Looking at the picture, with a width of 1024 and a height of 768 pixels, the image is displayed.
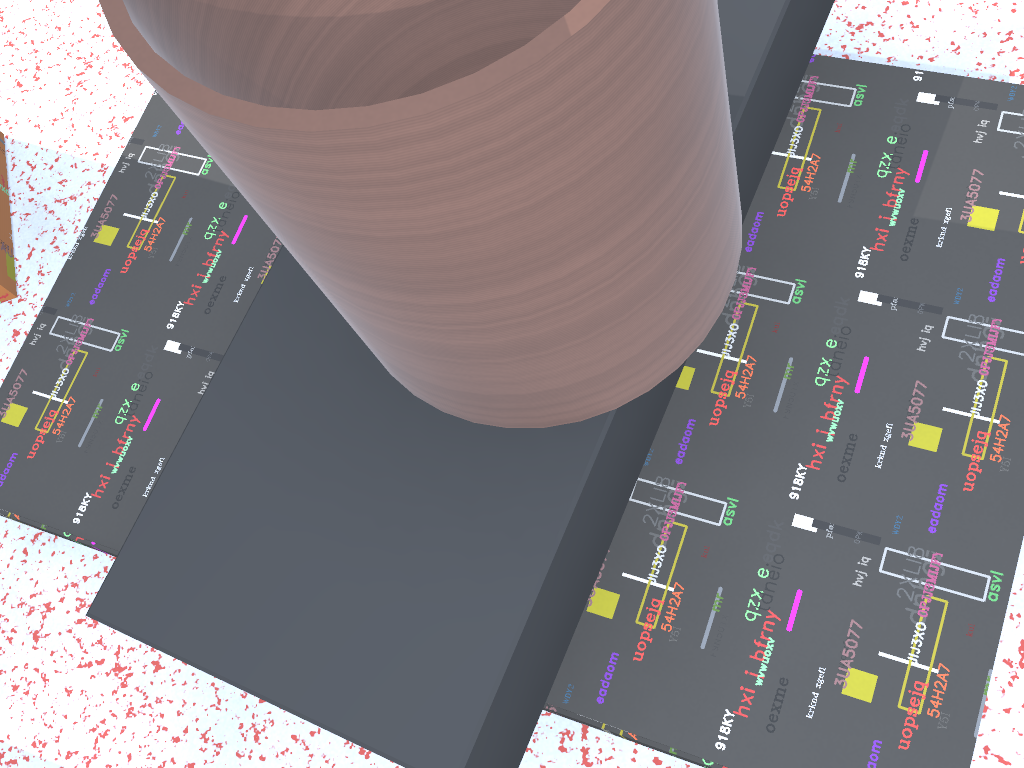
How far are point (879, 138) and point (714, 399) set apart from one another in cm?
7.5

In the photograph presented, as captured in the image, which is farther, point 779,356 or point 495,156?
point 779,356

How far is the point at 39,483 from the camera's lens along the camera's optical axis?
0.976ft

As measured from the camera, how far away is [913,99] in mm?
282

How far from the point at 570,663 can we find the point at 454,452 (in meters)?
0.054

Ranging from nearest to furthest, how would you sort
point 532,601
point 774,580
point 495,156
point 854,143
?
point 495,156 < point 532,601 < point 774,580 < point 854,143

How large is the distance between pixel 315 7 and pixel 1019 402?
6.36 inches

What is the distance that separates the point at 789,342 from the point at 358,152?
5.76 inches

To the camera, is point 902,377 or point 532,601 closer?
point 532,601

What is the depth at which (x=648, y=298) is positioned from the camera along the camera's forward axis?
0.200m

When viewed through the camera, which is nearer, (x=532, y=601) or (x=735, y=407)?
(x=532, y=601)

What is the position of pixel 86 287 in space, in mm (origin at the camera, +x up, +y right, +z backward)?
(26, -113, -318)

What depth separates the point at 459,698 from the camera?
0.703 ft

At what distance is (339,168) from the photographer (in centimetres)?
14.9

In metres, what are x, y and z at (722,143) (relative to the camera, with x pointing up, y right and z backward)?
(0.039, 0.034, -0.196)

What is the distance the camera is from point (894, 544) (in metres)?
0.244

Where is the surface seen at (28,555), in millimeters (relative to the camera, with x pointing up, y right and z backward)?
(-43, -122, -301)

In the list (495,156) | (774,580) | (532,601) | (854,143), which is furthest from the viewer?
(854,143)

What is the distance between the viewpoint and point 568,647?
251 millimetres

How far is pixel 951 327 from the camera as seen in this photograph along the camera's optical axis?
0.259 m

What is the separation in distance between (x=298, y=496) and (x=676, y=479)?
0.081 metres

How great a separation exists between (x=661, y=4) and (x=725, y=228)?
7.0 cm

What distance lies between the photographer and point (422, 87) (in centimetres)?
25.0
